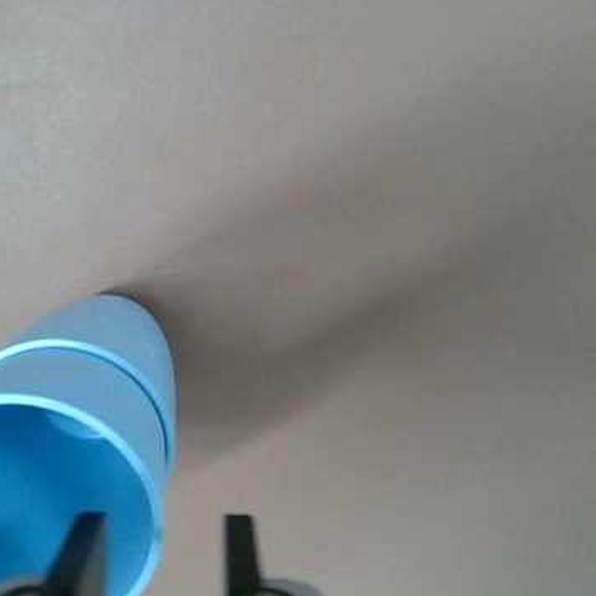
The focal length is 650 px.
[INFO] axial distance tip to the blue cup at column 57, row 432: 112 mm
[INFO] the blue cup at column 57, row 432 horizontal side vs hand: left
